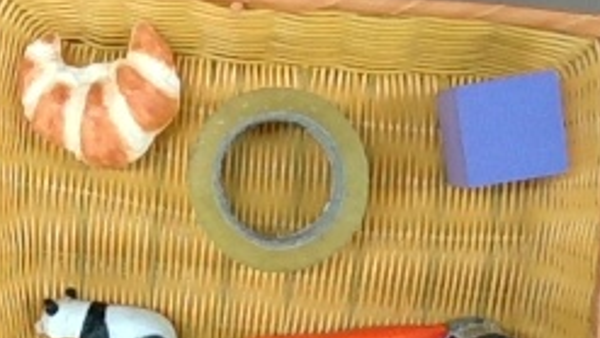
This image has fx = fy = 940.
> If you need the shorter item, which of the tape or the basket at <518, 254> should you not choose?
the basket
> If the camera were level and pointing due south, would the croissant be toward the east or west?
east
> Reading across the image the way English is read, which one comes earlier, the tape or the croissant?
the croissant
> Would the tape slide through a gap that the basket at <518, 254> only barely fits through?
yes
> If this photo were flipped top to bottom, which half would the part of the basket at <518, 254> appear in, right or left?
right
